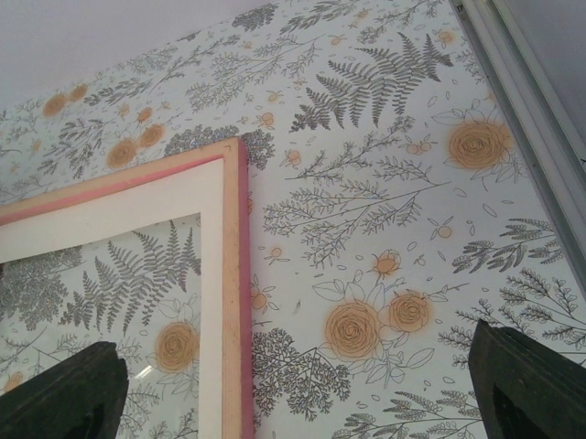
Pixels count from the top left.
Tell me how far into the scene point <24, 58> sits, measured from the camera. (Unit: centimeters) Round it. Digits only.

50

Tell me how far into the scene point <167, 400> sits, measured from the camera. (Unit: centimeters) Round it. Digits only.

30

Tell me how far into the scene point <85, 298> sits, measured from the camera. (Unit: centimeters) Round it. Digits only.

37

